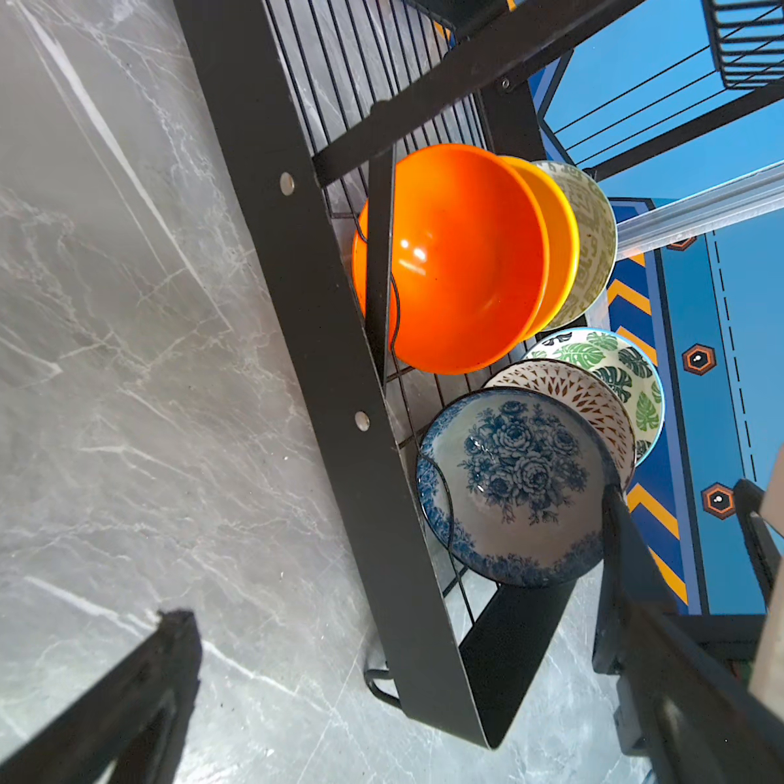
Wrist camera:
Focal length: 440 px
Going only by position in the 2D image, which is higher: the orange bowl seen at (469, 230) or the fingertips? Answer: the orange bowl seen at (469, 230)
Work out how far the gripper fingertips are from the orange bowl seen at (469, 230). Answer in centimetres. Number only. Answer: 21
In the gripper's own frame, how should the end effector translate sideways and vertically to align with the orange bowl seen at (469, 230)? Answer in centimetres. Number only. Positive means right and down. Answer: [3, -5]
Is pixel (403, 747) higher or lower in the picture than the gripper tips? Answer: lower
